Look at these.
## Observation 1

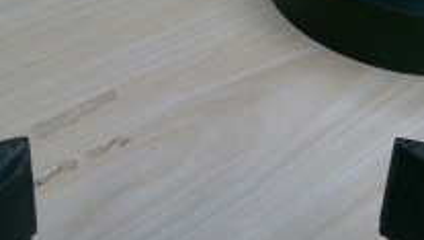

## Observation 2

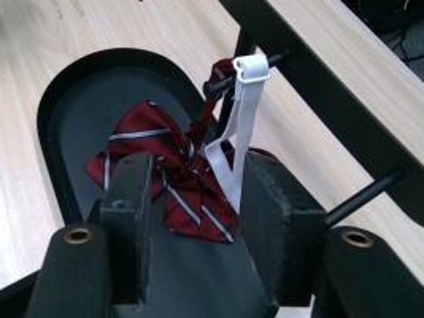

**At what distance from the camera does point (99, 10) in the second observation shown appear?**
41.1 centimetres.

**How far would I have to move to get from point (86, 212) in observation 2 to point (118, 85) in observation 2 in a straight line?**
14.2 centimetres.

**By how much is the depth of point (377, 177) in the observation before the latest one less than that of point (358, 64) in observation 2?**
24.7 centimetres.

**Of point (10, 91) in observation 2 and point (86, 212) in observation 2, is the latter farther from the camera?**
No.

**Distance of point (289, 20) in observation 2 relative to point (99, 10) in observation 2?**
23.7 centimetres.

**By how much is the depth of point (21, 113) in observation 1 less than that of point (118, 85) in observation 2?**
16.3 centimetres.

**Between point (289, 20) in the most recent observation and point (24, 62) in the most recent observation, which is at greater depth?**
Point (289, 20) in the most recent observation.

